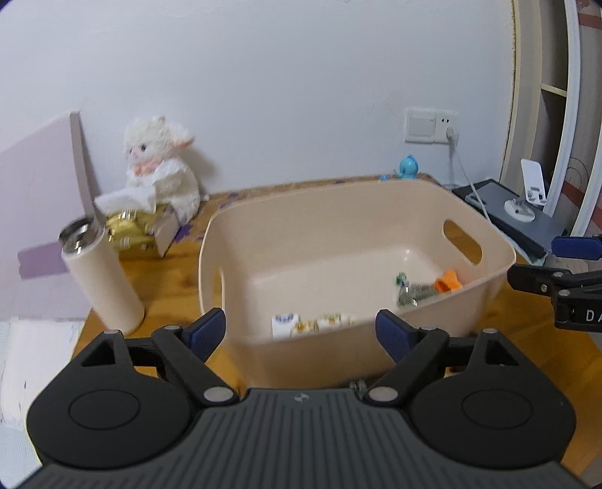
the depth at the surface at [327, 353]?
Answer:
~0.190 m.
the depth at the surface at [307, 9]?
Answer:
~0.433 m.
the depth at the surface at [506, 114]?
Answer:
~0.620 m.
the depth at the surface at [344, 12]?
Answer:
~0.445 m.
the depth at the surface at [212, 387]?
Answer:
~0.063 m.
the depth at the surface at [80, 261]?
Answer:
~0.236 m.
